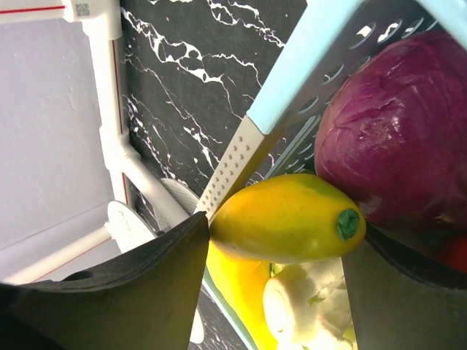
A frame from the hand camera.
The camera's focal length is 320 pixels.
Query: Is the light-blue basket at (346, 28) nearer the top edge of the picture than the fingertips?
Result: Yes.
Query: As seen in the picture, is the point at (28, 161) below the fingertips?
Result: No.
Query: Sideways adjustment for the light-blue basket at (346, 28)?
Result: Right: 1.9cm.
